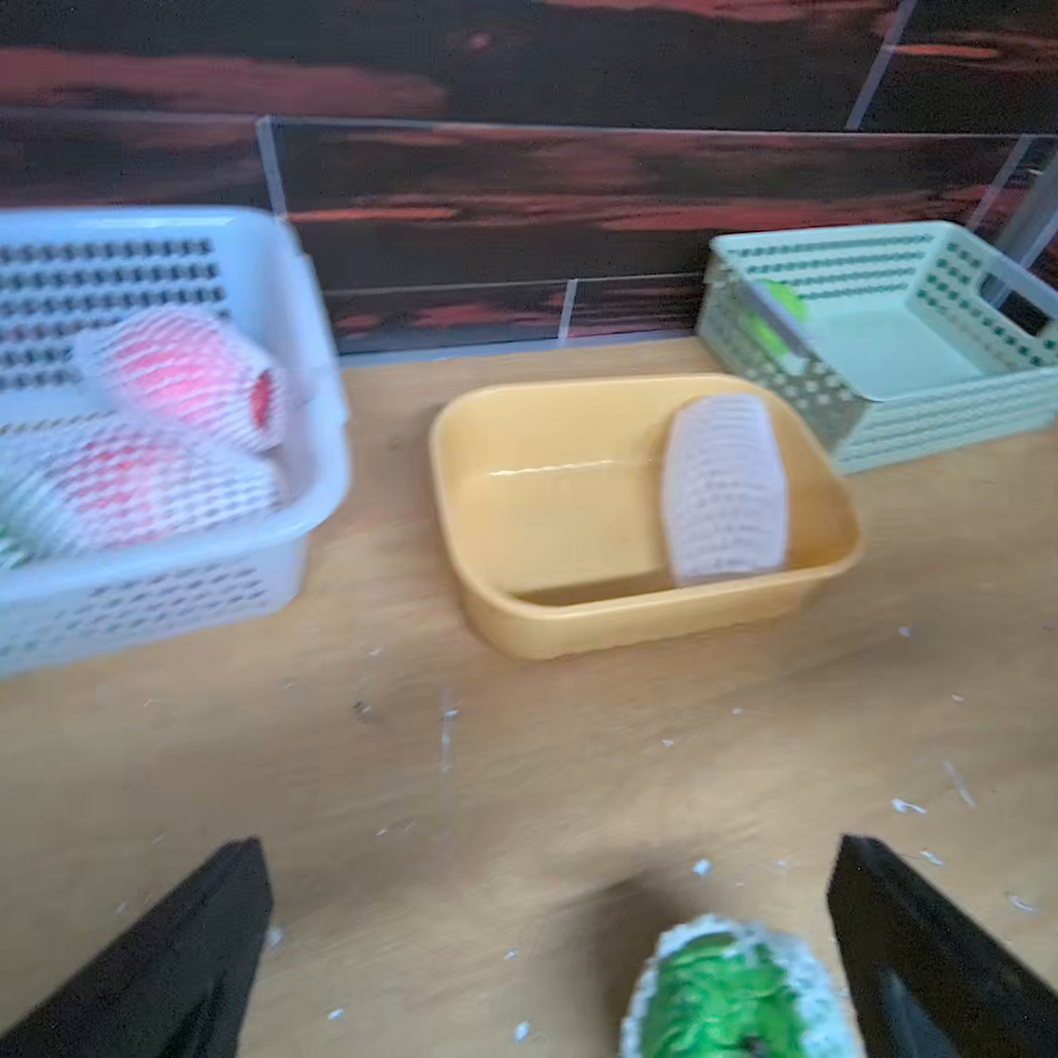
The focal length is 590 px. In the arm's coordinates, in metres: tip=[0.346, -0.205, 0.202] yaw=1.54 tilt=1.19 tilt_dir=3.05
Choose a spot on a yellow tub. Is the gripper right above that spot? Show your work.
Yellow tub: at (549, 453)
Going straight down, the gripper lands at: (467, 1003)
Error right in the image ≈ 0.033 m
Error up in the image ≈ 0.280 m
Image right, in the arm's axes = (cos(yaw), sin(yaw)) = (cos(1.54), sin(1.54)) = (0.031, 1.000)
Image up, in the arm's axes = (-sin(yaw), cos(yaw)) = (-1.000, 0.031)
Move = error right × image right + error up × image up = 0.033 × (0.031, 1.000) + 0.280 × (-1.000, 0.031) = (-0.279, 0.042) m
Goal = tip + move = (0.346, -0.205) + (-0.279, 0.042) = (0.067, -0.163) m
Length of the move = √((-0.279)² + 0.042²) = 0.282 m
Lined up (within 0.02 m)? 0.282 ≥ 0.02, so no
